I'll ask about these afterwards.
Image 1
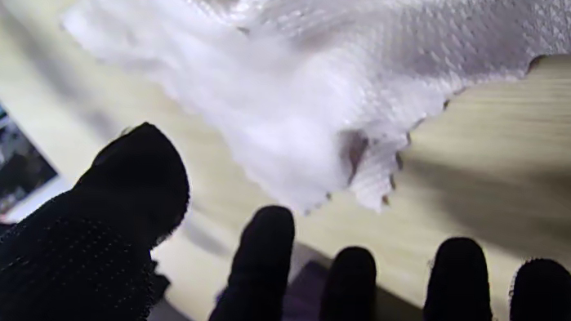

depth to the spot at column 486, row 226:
17.4cm.
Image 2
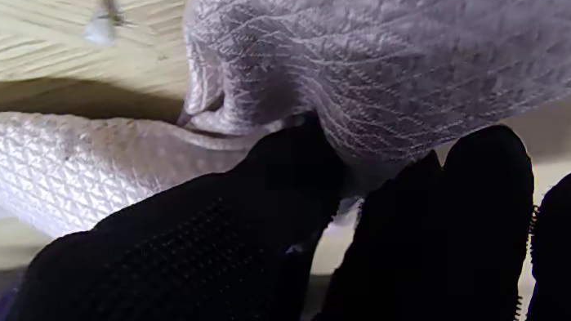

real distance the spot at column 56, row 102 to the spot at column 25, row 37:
2.5cm.
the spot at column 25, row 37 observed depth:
9.5cm.
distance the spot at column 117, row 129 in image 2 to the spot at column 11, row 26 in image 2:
3.3cm.
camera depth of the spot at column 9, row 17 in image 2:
9.0cm.
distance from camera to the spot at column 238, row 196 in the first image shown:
34.3cm.
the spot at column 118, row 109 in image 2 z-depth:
11.9cm.
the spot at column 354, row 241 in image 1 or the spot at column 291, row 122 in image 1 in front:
The spot at column 291, row 122 in image 1.
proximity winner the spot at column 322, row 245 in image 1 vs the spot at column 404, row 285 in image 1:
The spot at column 404, row 285 in image 1.
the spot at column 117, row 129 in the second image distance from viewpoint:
11.8cm.
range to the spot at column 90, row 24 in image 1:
28.5cm.
